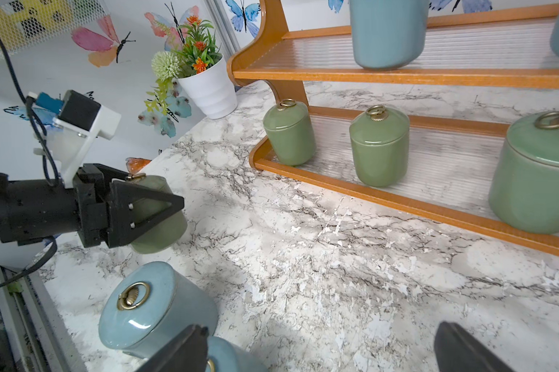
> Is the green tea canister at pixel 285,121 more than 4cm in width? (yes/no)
yes
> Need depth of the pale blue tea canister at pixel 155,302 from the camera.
22.7cm
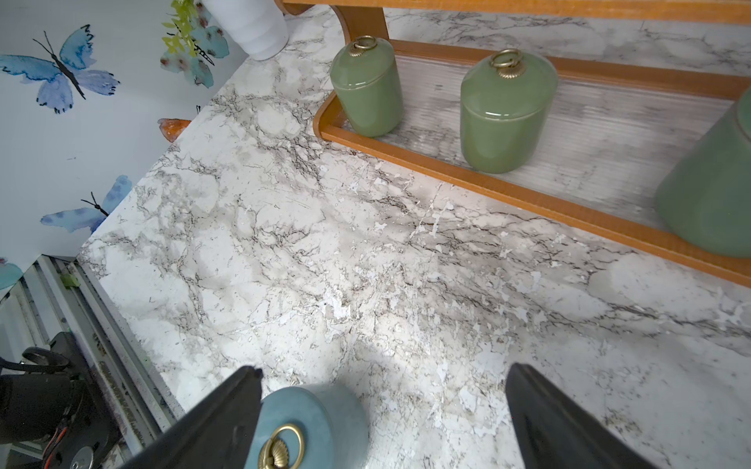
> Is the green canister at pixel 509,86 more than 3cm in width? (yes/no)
yes
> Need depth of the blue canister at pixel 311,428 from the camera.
16.5cm
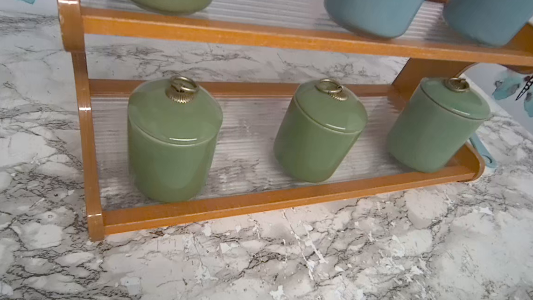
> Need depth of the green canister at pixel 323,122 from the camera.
28.5cm
